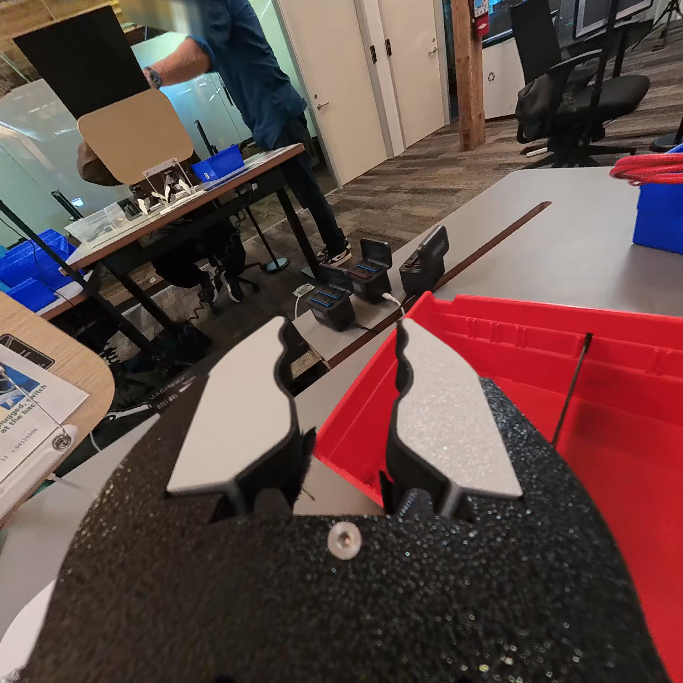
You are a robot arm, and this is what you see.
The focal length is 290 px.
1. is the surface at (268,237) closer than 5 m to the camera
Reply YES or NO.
YES.
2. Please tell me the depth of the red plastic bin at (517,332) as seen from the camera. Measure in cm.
Around 27.6 cm.
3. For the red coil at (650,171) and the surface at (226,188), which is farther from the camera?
The surface at (226,188).
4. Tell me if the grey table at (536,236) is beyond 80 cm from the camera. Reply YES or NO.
NO.
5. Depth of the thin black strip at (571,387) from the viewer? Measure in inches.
Around 9.1 in.
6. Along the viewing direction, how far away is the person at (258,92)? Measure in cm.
Around 151.5 cm.
